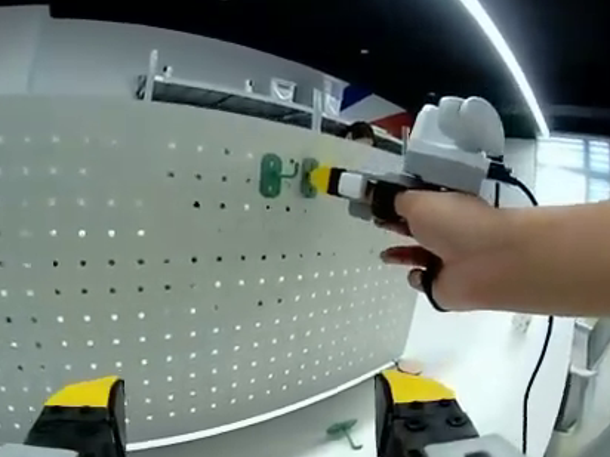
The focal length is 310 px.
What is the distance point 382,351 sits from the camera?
51.6cm

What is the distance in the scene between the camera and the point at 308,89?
10.550 ft

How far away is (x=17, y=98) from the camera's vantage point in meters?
0.152

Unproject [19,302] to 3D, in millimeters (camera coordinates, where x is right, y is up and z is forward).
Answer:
(-233, -63, 175)

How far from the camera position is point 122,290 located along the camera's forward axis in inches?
9.25

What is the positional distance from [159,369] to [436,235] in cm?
27.7

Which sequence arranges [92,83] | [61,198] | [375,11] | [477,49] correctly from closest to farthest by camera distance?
[61,198] → [92,83] → [375,11] → [477,49]

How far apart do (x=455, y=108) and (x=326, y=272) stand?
0.821ft

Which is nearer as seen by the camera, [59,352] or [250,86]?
[59,352]

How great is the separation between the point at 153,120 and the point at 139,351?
214mm

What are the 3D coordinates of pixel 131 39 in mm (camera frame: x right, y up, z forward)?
(-1461, 1730, 2105)

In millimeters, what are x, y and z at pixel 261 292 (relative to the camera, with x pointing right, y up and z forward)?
(-46, -68, 329)

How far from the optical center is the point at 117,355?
0.237m

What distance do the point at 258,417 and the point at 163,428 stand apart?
13.3 cm

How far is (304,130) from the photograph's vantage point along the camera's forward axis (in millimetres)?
331

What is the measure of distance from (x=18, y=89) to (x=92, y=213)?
2512 millimetres

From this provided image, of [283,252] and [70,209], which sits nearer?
[70,209]

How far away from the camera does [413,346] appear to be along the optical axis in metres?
0.633

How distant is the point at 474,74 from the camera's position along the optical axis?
328.9cm

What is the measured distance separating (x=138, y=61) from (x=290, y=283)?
9.141 feet

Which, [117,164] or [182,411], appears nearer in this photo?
[117,164]

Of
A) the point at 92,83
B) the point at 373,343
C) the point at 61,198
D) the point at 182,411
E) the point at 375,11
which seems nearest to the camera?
the point at 61,198

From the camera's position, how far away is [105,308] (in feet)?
0.744
